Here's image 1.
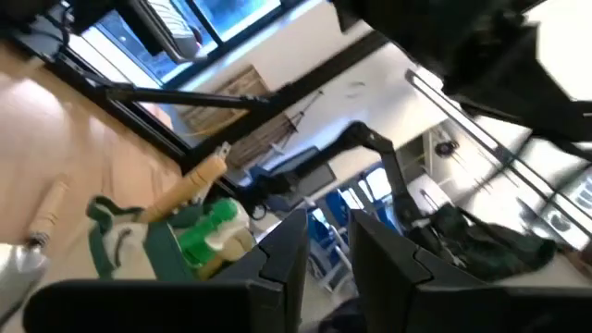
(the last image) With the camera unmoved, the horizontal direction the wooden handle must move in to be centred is right.
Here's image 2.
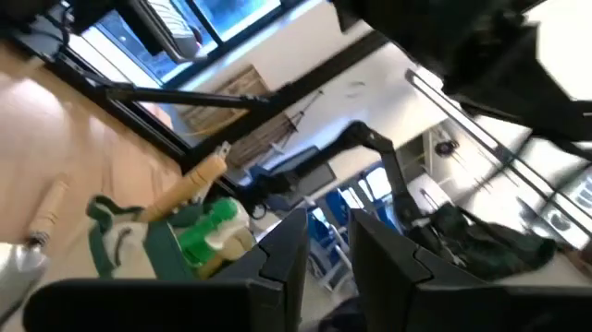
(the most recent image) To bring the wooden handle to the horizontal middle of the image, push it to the right.
